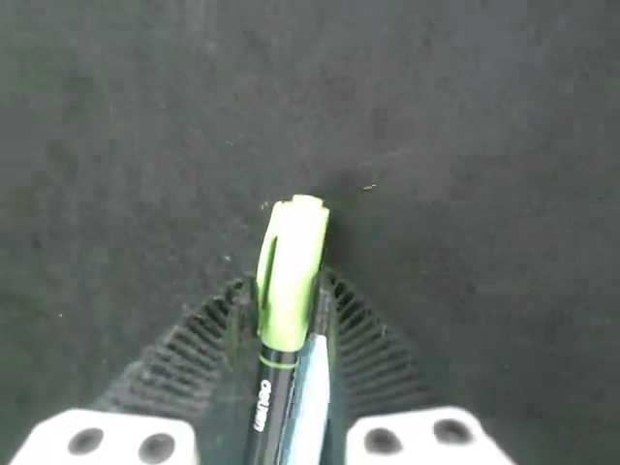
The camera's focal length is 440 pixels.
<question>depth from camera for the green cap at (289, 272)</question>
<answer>Estimated at 4.8 inches.</answer>
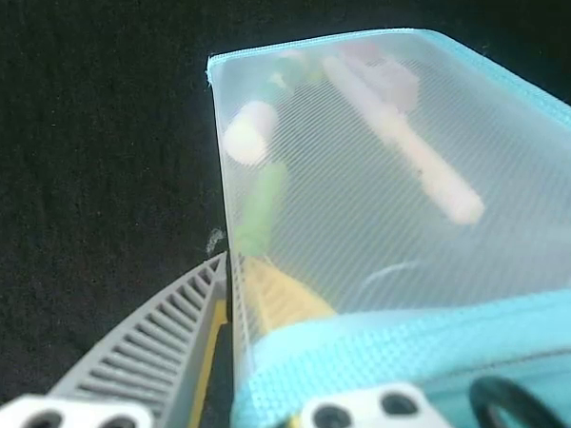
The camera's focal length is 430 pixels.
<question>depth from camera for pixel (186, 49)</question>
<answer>Estimated at 9.5 inches.</answer>
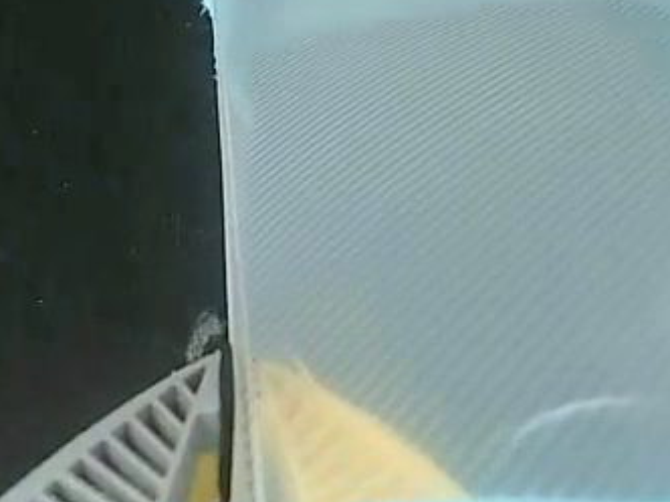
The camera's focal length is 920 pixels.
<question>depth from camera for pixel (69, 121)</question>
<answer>Estimated at 10.0 inches.</answer>
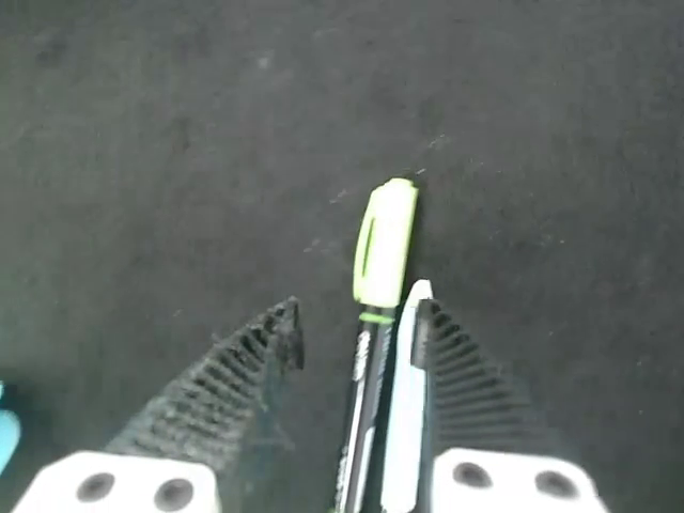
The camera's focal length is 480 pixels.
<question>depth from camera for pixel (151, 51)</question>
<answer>Estimated at 7.0 inches.</answer>
